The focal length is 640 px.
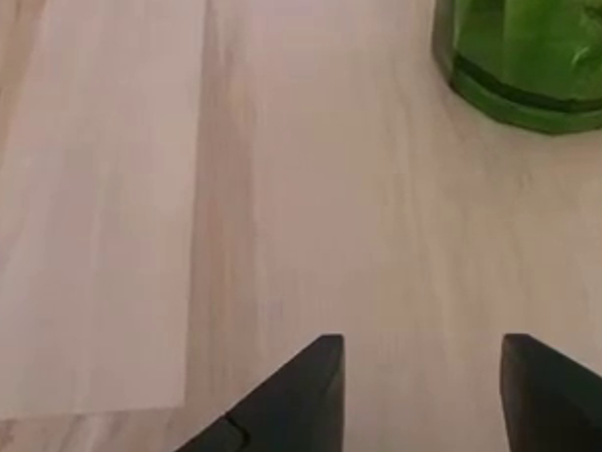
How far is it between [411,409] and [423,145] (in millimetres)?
71

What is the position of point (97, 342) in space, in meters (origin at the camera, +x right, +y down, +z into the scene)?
(-0.041, 0.024, 0.134)

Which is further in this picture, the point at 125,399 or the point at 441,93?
the point at 441,93

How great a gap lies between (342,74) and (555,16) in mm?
60

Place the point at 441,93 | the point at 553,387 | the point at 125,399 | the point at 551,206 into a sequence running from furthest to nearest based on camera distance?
the point at 441,93, the point at 551,206, the point at 125,399, the point at 553,387

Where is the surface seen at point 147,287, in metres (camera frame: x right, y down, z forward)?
(-0.032, 0.013, 0.141)

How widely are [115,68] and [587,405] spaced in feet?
0.494

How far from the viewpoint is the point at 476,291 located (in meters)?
0.139

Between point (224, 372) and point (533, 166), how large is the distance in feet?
0.302

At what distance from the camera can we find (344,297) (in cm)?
13.9

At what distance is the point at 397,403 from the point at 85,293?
7.0 centimetres

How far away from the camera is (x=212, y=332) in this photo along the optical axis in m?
0.135

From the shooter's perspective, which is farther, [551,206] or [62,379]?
[551,206]

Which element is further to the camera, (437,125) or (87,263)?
(437,125)

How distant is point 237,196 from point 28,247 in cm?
4.7

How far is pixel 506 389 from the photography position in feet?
0.327

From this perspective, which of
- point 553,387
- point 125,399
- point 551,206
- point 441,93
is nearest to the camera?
point 553,387

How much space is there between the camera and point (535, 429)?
8.5 cm

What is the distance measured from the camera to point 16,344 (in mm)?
134

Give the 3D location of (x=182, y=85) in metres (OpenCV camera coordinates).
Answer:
(-0.031, -0.037, 0.177)

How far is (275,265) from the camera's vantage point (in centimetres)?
14.4

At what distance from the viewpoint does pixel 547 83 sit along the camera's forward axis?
155 millimetres

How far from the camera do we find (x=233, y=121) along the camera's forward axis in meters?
0.170
